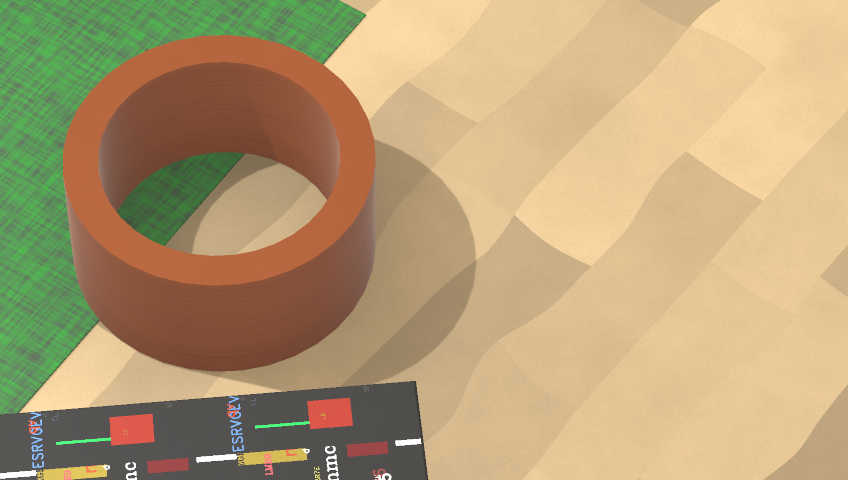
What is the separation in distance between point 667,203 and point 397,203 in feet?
0.292

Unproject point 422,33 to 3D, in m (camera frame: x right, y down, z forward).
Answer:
(-0.001, -0.071, 1.145)

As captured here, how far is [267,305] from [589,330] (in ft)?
0.356

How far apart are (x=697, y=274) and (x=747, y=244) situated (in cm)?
2.1

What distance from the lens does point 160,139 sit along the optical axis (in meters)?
1.096

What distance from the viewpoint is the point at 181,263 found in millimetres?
1028

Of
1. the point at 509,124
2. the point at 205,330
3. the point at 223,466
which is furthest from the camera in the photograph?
the point at 509,124

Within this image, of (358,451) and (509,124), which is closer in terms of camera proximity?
(358,451)

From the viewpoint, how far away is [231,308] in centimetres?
103.4

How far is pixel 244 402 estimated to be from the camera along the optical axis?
0.987 meters

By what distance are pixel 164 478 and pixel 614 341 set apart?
0.570ft

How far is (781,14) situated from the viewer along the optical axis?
45.34 inches

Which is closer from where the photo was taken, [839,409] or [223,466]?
[223,466]

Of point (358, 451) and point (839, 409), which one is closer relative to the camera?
point (358, 451)

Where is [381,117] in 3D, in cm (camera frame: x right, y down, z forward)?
(-1.4, -4.1, 112.3)

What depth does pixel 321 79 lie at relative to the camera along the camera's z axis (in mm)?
1070

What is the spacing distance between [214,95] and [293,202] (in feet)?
0.148

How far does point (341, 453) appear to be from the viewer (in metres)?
0.977

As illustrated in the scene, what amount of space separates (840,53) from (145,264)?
10.41 inches

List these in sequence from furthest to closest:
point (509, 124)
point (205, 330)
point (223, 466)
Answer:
point (509, 124), point (205, 330), point (223, 466)

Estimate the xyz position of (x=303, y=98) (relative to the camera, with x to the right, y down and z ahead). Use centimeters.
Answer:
(-3.9, -4.5, 107.3)

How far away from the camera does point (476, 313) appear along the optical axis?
42.44 inches

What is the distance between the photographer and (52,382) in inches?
41.74
